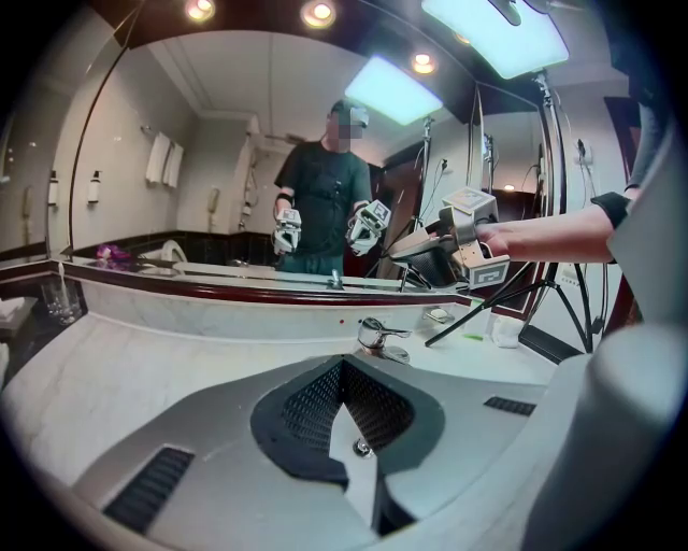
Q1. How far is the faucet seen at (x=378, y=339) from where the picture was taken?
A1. From the viewpoint of this photo, the faucet seen at (x=378, y=339) is 28.9 centimetres away.

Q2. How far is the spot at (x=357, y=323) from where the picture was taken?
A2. From the viewpoint of this photo, the spot at (x=357, y=323) is 41.3 centimetres away.

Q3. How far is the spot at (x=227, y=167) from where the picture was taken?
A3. From the viewpoint of this photo, the spot at (x=227, y=167) is 120.0 centimetres away.

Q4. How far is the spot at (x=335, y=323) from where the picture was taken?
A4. From the viewpoint of this photo, the spot at (x=335, y=323) is 38.9 centimetres away.

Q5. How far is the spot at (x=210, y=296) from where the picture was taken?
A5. From the viewpoint of this photo, the spot at (x=210, y=296) is 27.0 centimetres away.

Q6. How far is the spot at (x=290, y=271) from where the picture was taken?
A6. From the viewpoint of this photo, the spot at (x=290, y=271) is 92.1 centimetres away.

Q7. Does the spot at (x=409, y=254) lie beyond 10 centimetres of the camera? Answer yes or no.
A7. yes

